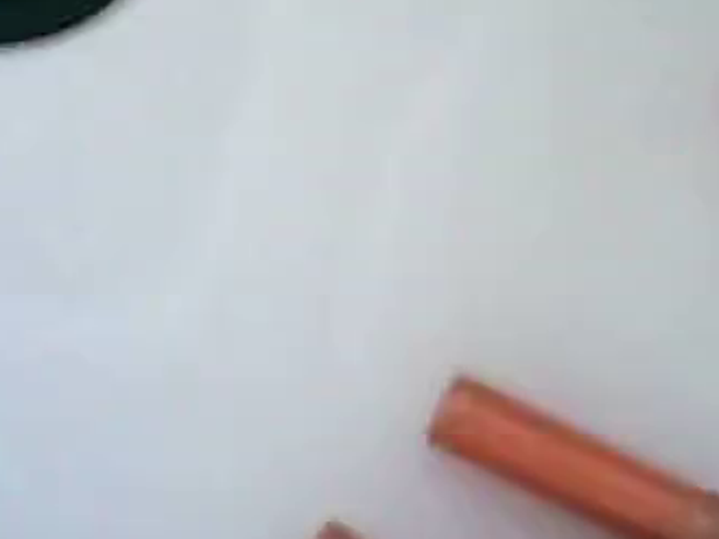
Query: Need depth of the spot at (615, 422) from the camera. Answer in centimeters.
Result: 24.9
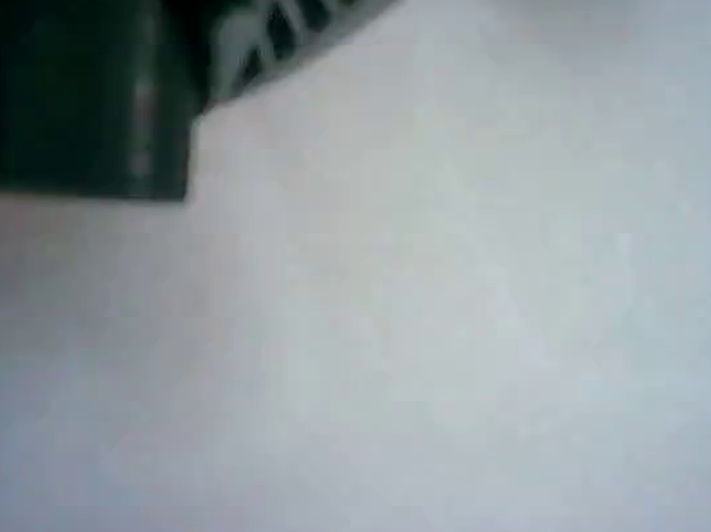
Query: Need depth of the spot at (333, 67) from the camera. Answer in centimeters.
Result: 12.8
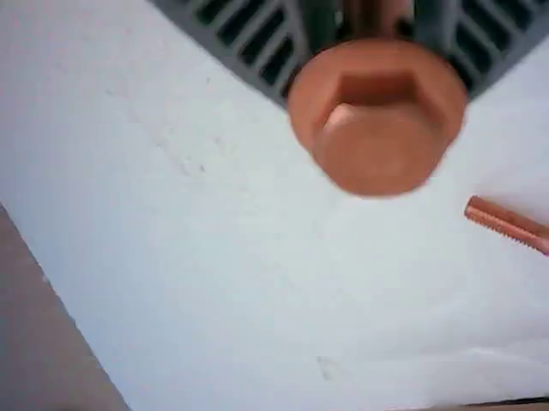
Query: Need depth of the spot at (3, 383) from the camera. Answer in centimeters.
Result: 19.8
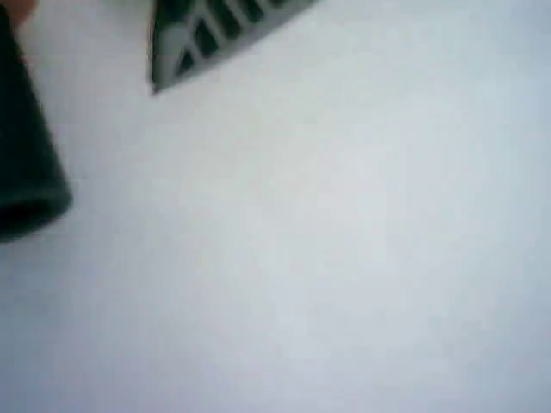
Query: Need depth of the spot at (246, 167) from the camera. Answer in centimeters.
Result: 15.5
